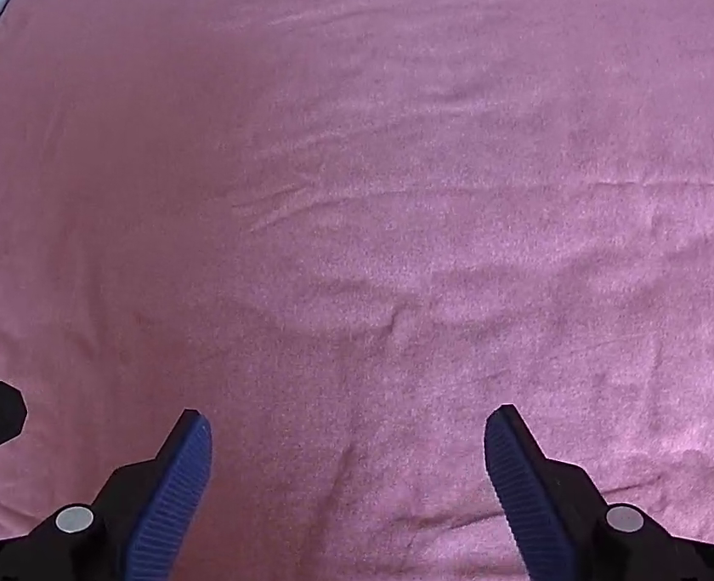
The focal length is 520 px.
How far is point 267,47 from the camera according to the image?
0.574 m

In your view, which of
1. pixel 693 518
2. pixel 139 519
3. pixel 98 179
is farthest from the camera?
pixel 98 179

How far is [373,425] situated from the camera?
0.376 metres

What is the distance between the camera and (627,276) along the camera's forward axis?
1.222ft

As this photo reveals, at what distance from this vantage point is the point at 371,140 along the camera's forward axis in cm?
47.9

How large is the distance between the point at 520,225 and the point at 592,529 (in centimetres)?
36.6

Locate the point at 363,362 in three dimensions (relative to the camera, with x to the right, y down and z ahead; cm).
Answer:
(0.5, 5.6, 39.9)

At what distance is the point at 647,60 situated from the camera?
1.441ft

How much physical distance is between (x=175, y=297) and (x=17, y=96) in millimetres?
590

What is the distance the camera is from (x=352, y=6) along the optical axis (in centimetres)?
56.5

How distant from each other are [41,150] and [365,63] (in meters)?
0.481

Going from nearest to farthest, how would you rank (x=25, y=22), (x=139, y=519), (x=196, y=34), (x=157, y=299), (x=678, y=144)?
1. (x=139, y=519)
2. (x=678, y=144)
3. (x=157, y=299)
4. (x=196, y=34)
5. (x=25, y=22)

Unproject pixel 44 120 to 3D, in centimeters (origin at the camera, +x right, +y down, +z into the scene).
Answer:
(-47.4, -25.8, 66.0)

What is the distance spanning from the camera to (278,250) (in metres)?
0.458

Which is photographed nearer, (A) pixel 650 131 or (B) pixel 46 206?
(A) pixel 650 131

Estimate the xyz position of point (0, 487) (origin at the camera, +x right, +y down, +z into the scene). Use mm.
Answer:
(-379, 213, 432)

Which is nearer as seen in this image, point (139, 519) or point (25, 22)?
point (139, 519)

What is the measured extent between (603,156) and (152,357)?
44.5 cm

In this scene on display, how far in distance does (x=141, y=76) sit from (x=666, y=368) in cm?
69.2

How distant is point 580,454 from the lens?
0.333 metres

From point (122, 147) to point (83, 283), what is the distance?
0.597 feet

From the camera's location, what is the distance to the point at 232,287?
457 mm

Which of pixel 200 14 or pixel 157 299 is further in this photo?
pixel 200 14
